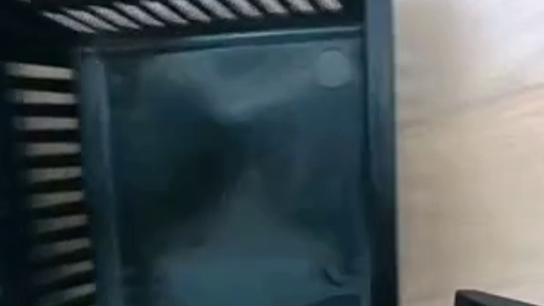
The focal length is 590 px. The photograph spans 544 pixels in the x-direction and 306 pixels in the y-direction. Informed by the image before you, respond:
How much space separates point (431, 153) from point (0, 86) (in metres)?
0.132

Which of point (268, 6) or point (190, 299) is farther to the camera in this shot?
point (190, 299)

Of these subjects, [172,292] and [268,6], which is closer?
[268,6]

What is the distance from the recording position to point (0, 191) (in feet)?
0.612

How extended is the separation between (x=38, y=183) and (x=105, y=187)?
0.024 m

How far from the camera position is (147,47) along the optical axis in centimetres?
20.9

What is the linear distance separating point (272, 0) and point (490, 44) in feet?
0.213

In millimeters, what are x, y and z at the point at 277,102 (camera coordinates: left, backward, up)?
(-2, -193, 16)

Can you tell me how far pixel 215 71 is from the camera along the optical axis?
0.659ft

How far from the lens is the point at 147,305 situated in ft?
0.702

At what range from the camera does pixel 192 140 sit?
205 millimetres

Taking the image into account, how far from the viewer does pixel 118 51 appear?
0.213 meters

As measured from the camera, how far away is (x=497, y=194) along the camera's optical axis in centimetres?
17.2

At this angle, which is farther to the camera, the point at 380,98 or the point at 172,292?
the point at 172,292

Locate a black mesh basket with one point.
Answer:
[217, 162]

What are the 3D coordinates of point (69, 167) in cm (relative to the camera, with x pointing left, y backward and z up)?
(6.8, -21.1, -0.6)

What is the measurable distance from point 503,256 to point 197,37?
0.121 m

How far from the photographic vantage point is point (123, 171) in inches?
8.47
